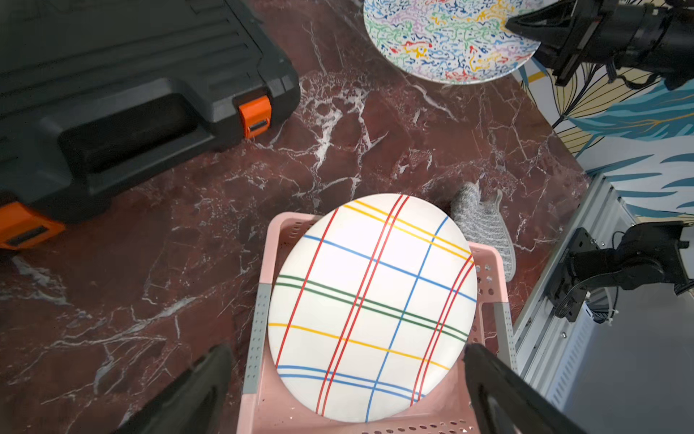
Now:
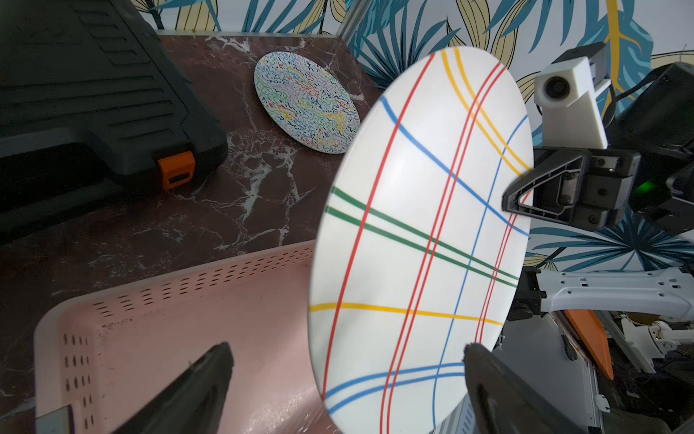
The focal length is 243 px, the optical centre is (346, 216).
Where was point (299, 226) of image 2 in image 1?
[371, 175]
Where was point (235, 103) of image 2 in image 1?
[304, 45]
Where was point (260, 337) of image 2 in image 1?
hidden
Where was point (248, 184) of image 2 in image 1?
[320, 132]
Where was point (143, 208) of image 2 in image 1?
[231, 157]
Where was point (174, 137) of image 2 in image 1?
[251, 82]
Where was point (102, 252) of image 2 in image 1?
[203, 195]
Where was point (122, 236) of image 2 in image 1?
[217, 182]
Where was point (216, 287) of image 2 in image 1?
hidden
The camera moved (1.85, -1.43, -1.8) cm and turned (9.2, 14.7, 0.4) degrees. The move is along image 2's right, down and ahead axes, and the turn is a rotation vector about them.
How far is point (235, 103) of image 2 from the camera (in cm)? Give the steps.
In image 1: (304, 45)
Lens distortion: small, but non-square pixels can throw off triangulation
Estimated depth ≈ 43.4 cm
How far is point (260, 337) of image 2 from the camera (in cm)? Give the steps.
In image 1: hidden, so can't triangulate
Estimated depth ≈ 31.0 cm
